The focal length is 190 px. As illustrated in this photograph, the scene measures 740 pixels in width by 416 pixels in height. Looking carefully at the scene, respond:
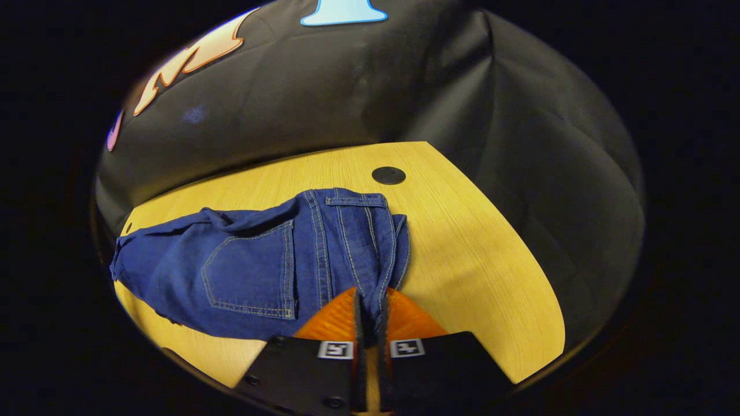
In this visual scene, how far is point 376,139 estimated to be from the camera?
0.368m

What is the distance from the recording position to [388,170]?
11.63 inches

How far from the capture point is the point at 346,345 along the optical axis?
0.204ft

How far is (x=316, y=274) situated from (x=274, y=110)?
0.315 meters

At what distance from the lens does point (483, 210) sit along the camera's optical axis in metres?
0.229

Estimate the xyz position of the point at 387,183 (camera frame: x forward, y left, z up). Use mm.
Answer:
(268, -25, 48)

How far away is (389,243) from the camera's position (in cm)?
17.2

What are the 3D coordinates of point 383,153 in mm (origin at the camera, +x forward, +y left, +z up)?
(342, -24, 129)

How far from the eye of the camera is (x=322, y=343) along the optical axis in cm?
6.2

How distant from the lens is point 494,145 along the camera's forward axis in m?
0.419

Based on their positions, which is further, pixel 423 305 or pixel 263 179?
pixel 263 179

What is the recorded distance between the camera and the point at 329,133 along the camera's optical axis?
1.069 feet

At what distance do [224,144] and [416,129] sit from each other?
0.412 m

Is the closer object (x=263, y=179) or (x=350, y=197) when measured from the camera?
(x=350, y=197)

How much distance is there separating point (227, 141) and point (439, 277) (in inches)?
16.85

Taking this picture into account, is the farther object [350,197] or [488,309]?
[350,197]

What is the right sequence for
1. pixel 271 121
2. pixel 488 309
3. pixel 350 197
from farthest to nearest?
pixel 271 121, pixel 350 197, pixel 488 309

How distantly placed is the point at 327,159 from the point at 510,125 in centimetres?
52.1

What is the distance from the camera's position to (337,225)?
182mm

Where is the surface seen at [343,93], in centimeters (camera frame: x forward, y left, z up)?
(26.7, 4.9, 24.3)

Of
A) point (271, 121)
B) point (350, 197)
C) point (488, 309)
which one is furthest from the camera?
point (271, 121)

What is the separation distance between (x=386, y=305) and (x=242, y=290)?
131 mm

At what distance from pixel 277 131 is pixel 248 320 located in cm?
34.2
